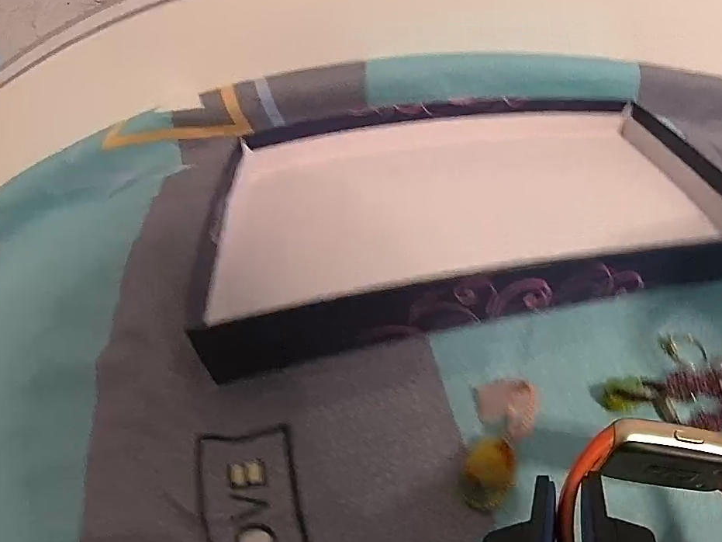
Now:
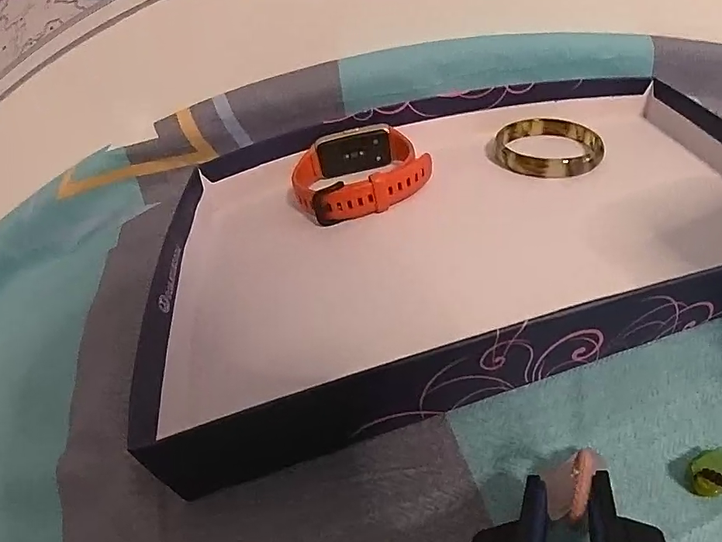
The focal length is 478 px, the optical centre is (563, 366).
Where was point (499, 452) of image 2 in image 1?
[463, 365]
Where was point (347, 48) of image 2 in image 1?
[375, 51]
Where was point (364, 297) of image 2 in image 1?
[373, 250]
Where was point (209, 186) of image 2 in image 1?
[248, 153]
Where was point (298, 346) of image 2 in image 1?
[318, 280]
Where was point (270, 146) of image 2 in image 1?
[301, 127]
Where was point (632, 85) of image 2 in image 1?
[611, 105]
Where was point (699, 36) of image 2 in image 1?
[684, 65]
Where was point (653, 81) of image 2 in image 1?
[629, 103]
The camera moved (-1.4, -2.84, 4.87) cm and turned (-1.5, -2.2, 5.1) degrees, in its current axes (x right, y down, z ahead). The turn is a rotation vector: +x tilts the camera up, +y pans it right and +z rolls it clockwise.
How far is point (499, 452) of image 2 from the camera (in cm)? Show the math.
Same point in image 1: (463, 365)
Lens distortion: small
With the camera's turn undone = (463, 365) rotated by (1.5, 2.2, -5.1) degrees = (482, 361)
Disparity in y = 361 - 452 = -91 px
Pixels from centre = 361 - 366 = -5 px
Depth = (focal length * move down - pixels from centre * move ahead) / disparity = (478 * (-2.84) - (-5) * 4.87) / (-91) = (-1357.52 - (-24.35)) / (-91) = -1333.17 / (-91) = 14.7 cm
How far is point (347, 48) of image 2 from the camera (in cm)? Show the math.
Same point in image 1: (375, 51)
Lens distortion: too large to triangulate
Depth by eye: about 25.6 cm
